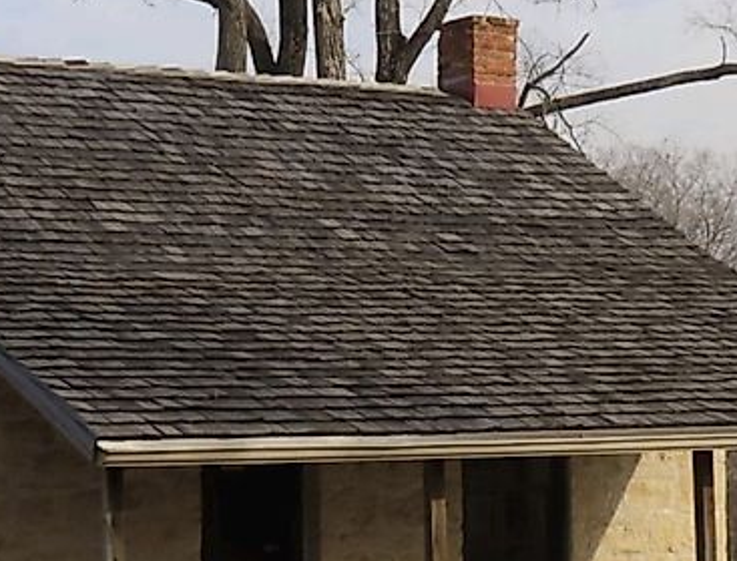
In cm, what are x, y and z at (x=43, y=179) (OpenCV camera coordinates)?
(-200, -62, 1129)

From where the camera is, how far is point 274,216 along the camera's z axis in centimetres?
1182

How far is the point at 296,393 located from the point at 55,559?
2.24m

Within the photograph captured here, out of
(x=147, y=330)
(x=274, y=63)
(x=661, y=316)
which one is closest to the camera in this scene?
(x=147, y=330)

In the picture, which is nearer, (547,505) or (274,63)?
(547,505)

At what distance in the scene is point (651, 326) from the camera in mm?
11700

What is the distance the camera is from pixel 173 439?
847cm

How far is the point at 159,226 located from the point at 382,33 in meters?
13.0

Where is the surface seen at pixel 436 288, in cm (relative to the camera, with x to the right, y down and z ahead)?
(43, 5, 1142)

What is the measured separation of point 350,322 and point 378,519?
1978 mm

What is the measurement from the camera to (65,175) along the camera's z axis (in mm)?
11447

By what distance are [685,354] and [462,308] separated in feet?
4.72

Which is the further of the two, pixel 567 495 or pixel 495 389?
pixel 567 495

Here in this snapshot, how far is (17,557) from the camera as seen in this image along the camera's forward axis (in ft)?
34.5

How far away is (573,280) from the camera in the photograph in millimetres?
12187

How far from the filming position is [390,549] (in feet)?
39.4

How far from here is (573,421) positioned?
9.92m

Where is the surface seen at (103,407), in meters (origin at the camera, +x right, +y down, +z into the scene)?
(-1.24, 0.59, 8.55)

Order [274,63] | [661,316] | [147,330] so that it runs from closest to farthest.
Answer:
1. [147,330]
2. [661,316]
3. [274,63]

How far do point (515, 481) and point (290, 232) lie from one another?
2.61m

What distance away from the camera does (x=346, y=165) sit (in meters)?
13.0

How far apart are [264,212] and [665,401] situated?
9.68 ft

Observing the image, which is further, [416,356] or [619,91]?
[619,91]
